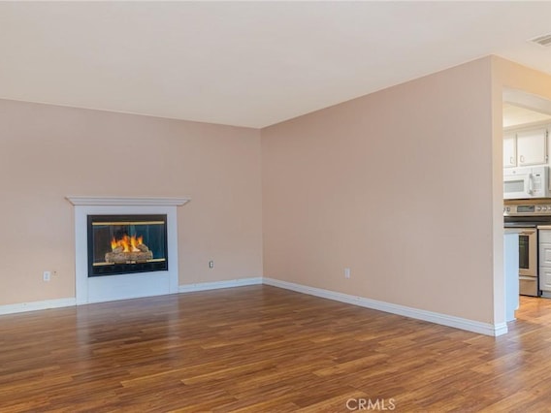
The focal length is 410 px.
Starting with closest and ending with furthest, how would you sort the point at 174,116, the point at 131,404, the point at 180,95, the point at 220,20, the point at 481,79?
the point at 131,404
the point at 220,20
the point at 481,79
the point at 180,95
the point at 174,116

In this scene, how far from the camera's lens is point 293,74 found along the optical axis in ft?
13.8

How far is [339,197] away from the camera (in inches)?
213

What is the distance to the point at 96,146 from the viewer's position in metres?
5.53

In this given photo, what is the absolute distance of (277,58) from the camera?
3771mm

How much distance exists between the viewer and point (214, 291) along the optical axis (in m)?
6.17

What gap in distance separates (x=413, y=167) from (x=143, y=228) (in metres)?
3.74

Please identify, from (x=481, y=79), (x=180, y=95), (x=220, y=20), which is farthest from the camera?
(x=180, y=95)

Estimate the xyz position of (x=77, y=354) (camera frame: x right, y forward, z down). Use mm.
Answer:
(-1625, 3396, 1211)

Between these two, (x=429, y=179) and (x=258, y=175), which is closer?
(x=429, y=179)

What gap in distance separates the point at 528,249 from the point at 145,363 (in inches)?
194

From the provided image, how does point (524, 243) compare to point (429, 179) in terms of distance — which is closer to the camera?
point (429, 179)

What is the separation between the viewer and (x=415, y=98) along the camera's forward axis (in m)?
4.39

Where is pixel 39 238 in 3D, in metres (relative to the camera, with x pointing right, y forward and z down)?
(-2.92, 5.12, 0.39)

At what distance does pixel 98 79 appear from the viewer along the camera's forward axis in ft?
14.0

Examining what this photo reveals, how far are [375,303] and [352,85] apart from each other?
2510 mm

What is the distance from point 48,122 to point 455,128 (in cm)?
476

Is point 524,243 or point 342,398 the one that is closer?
point 342,398

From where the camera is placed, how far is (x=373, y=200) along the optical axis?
16.0ft

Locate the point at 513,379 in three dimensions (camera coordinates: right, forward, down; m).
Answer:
(1.59, 2.75, 1.15)

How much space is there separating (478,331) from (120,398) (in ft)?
10.1

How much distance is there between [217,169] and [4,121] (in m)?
2.84

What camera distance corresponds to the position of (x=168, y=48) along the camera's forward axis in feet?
11.5
